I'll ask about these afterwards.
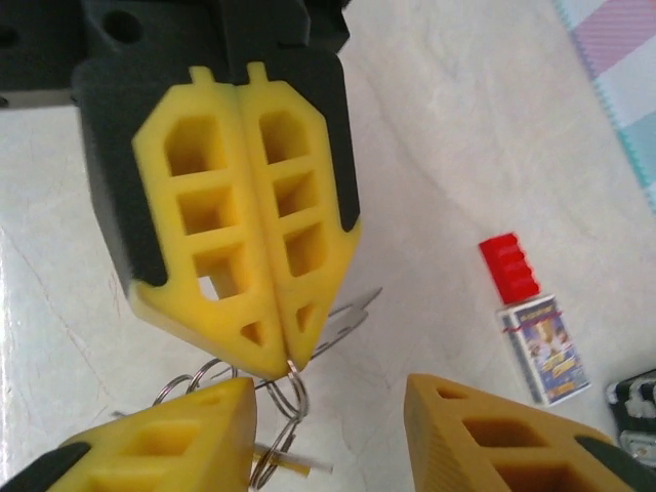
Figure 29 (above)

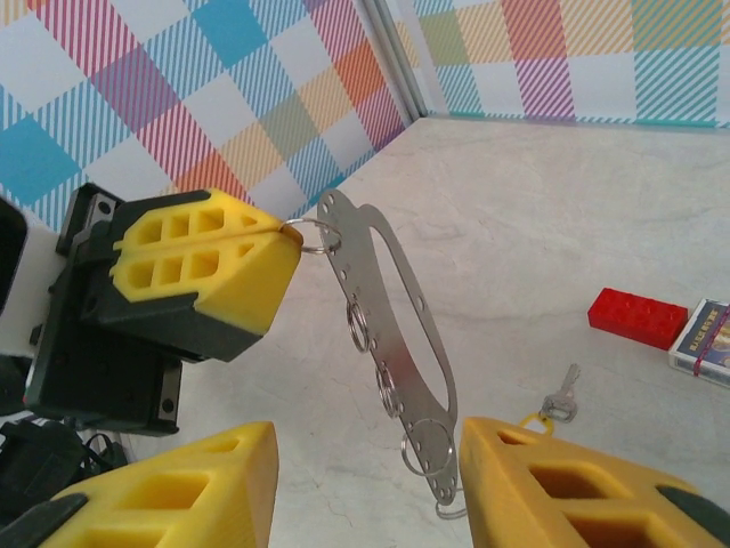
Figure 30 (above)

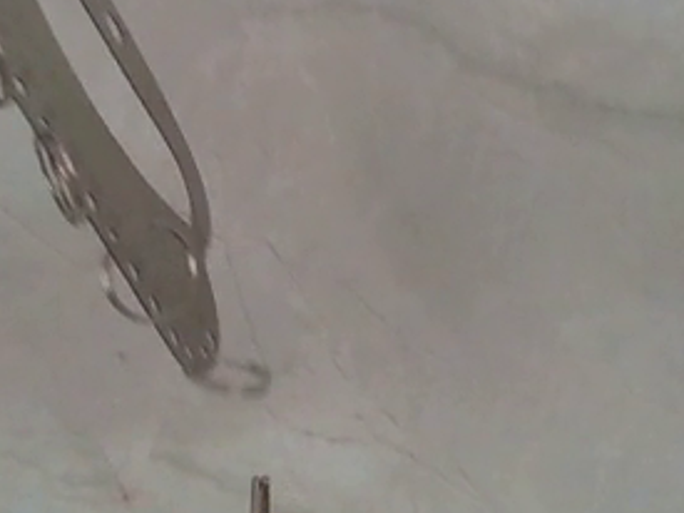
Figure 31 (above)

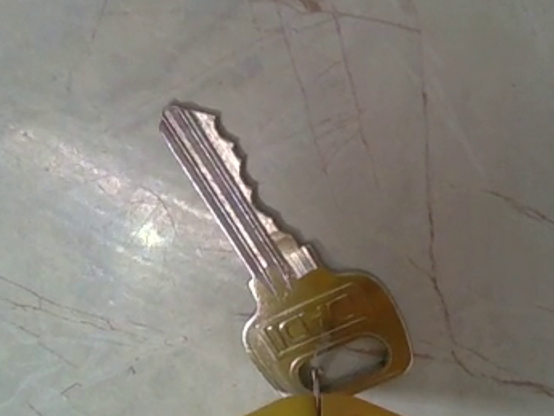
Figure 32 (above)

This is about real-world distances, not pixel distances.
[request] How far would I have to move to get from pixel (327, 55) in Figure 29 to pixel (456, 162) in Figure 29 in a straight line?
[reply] It's about 36.8 cm.
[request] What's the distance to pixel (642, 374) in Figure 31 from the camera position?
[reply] The depth is 31.0 cm.
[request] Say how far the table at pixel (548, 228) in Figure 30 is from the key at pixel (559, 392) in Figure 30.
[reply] They're about 20.7 cm apart.
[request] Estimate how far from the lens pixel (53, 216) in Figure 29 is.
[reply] It's about 27.7 cm away.
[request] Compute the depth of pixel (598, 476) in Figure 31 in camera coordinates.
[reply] Close to 30.1 cm.
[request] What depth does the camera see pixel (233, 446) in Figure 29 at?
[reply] 7.4 cm.
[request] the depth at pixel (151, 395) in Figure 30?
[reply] It's about 18.1 cm away.
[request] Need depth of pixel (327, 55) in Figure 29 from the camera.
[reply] 8.4 cm, roughly.
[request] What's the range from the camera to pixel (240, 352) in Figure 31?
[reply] 35.7 cm or so.
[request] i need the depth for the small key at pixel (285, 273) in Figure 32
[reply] Roughly 9.7 cm from the viewpoint.
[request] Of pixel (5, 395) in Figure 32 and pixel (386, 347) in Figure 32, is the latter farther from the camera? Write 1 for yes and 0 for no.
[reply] 0
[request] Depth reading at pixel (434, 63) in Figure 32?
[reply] Its depth is about 8.1 cm.
